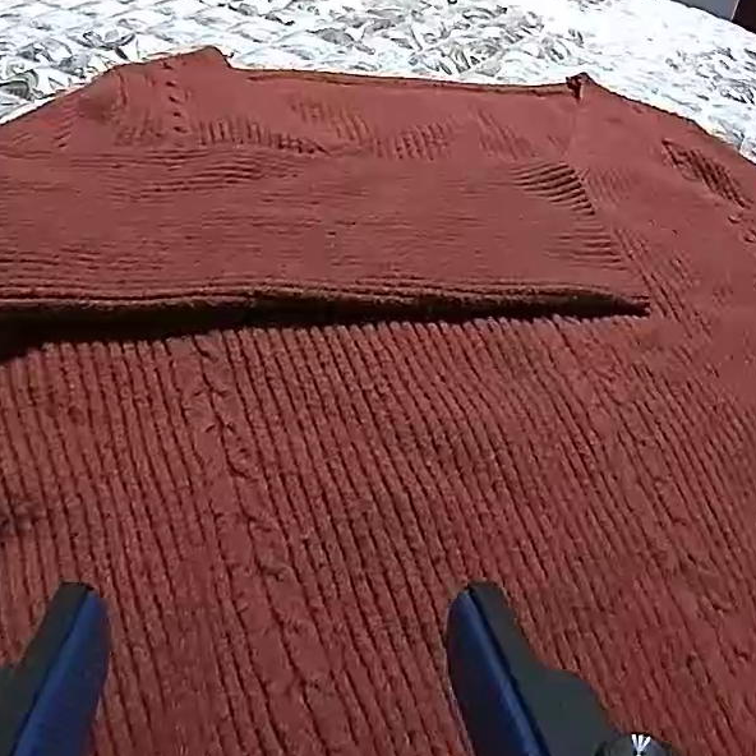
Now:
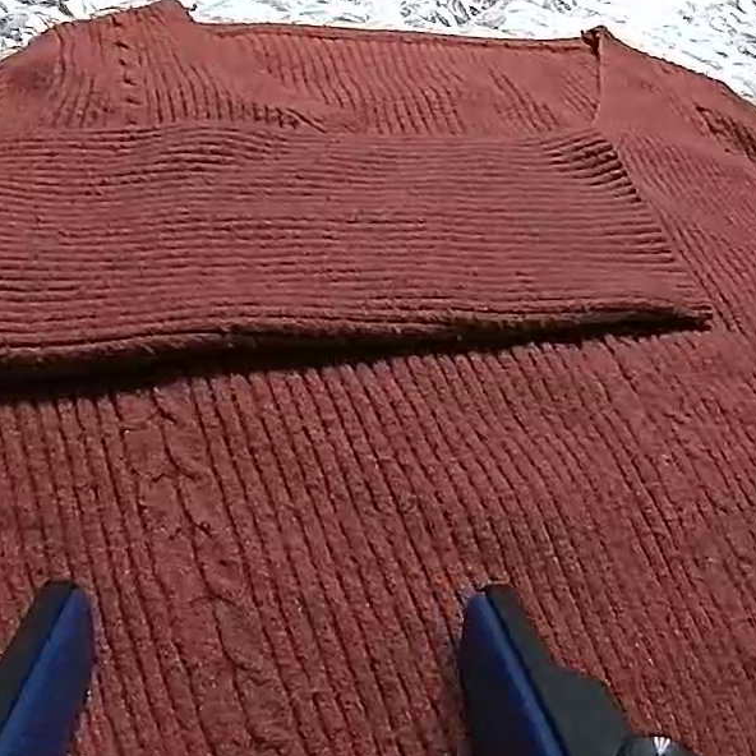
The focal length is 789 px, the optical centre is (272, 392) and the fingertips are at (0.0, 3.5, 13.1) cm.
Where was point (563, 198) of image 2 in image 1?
[528, 210]
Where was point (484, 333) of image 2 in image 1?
[450, 307]
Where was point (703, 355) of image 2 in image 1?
[637, 332]
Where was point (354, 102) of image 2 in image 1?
[362, 135]
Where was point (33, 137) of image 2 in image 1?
[101, 153]
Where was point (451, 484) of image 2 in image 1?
[417, 408]
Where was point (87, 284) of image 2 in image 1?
[146, 258]
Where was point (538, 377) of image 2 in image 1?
[493, 340]
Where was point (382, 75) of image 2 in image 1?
[388, 114]
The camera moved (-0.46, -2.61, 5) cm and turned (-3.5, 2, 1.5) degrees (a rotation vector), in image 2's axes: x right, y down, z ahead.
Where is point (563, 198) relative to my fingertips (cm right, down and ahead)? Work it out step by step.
Same point in image 1: (528, 210)
Lens distortion: large, but it has little effect on this depth
Corrected for the turn = (528, 210) rotated by (3.5, -2, -1.5) degrees = (496, 154)
Shift in x = 496 - 563 = -67 px
Pixels from centre = 496 - 272 = 224 px
Depth = (focal length * move right - pixels from centre * move ahead) / shift = (789 * (-0.46) - 224 * 5) / (-67) = (-362.94 - 1120) / (-67) = -1482.94 / (-67) = 22.1 cm
Right of the camera ~ 8.7 cm
Down from the camera ~ -5.9 cm
From the fingertips = (right, down, depth) - fingertips = (8.7, -5.9, 22.1) - (0.0, 3.5, 13.1) = (8.7, -9.4, 9.0) cm
Between the fingers? no
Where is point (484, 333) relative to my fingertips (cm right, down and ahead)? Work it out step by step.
Same point in image 1: (450, 307)
Lens distortion: small
Corrected for the turn = (450, 307) rotated by (3.5, -2, -1.5) degrees = (420, 254)
Shift in y = 254 - 333 = -79 px
Pixels from centre = 254 - 392 = -138 px
Depth = (focal length * move down - pixels from centre * move ahead) / shift = (789 * (-2.61) - (-138) * 5) / (-79) = (-2059.29 - (-690)) / (-79) = -1369.29 / (-79) = 17.3 cm
Right of the camera ~ 4.8 cm
Down from the camera ~ -1.3 cm
From the fingertips = (right, down, depth) - fingertips = (4.8, -1.3, 17.3) - (0.0, 3.5, 13.1) = (4.8, -4.8, 4.2) cm
Between the fingers? no
